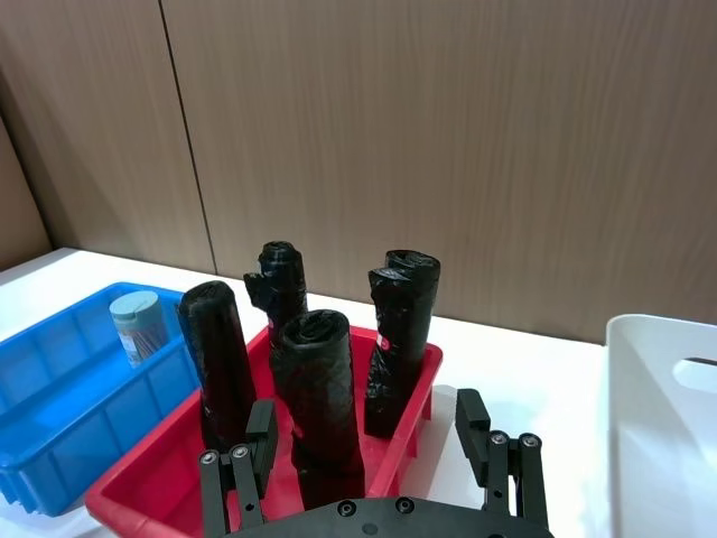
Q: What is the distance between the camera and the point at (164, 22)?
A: approximately 0.567 meters
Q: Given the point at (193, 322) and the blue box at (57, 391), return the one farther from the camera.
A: the blue box at (57, 391)
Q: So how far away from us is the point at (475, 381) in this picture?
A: approximately 0.467 meters
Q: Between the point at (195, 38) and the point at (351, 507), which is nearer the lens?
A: the point at (351, 507)
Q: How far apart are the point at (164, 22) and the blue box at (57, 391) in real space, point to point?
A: approximately 0.467 meters
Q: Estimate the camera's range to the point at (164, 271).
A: approximately 0.744 meters
